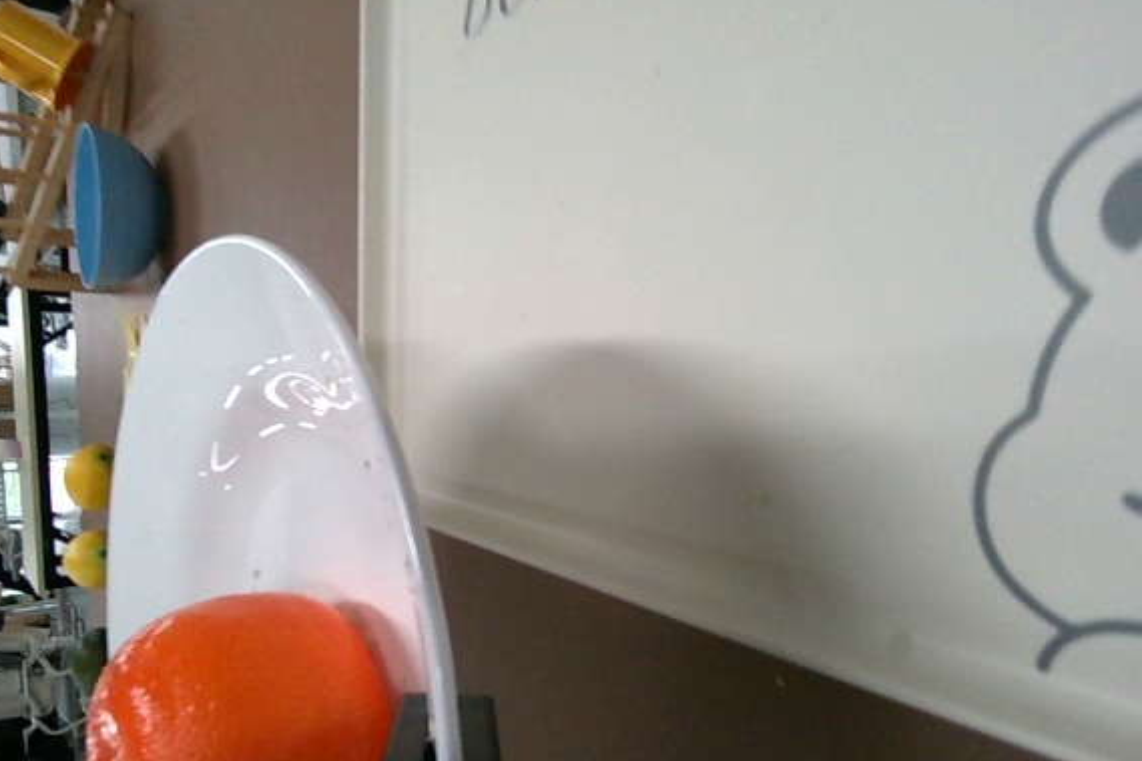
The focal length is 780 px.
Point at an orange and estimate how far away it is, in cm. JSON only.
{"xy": [243, 697], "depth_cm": 16.3}
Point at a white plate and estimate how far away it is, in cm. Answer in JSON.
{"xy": [261, 478], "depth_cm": 23.2}
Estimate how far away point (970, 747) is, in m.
0.154
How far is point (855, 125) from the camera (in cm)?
16.4
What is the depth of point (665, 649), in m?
0.219
